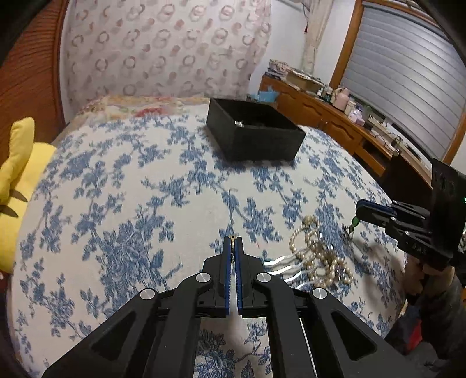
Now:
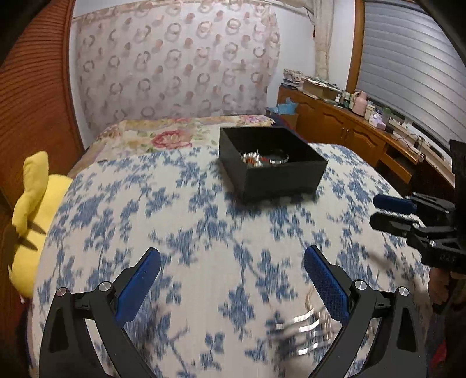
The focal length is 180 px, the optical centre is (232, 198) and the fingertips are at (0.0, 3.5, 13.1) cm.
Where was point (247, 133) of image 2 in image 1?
[234, 105]
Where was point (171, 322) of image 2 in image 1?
[164, 259]
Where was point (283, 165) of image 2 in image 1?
[268, 128]
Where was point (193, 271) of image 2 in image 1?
[185, 211]
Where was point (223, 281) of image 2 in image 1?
[213, 221]
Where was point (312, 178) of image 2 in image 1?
[291, 146]
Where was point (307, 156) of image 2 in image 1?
[289, 126]
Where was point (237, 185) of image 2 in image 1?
[224, 145]
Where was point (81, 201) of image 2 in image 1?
[72, 157]
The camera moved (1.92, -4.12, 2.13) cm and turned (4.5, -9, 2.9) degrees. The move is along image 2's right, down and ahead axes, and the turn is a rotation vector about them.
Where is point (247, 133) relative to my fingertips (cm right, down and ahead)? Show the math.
In image 1: (234, 105)
Lens distortion: too large to triangulate
Depth by eye: about 30.0 cm
Right of the camera: about 2.5 cm
Down from the camera: about -11.3 cm
From the fingertips = (right, down, depth) - fingertips = (2.5, -11.3, 30.0) - (0.0, 3.5, 13.1) = (2.5, -14.8, 16.9) cm
Between the fingers? no
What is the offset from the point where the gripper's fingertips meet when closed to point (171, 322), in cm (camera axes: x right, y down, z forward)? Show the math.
In image 1: (164, 259)
Lens distortion: too large to triangulate
Depth by eye: about 12.0 cm
Right of the camera: about -5.3 cm
Down from the camera: about 10.7 cm
From the fingertips = (right, down, depth) - fingertips = (-5.3, 10.7, 12.0) - (0.0, 3.5, 13.1) = (-5.3, 7.2, -1.1) cm
Between the fingers? no
